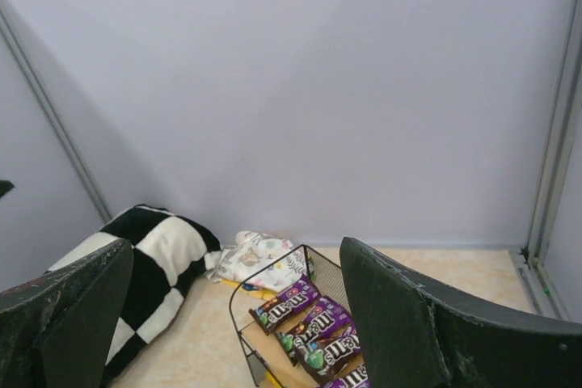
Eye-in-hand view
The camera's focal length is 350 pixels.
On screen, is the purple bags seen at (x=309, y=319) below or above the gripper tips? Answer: Below
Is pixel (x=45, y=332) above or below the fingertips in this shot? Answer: Below
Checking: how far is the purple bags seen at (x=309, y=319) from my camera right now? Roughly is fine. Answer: 0.53 meters
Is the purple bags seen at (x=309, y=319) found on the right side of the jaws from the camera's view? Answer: Yes
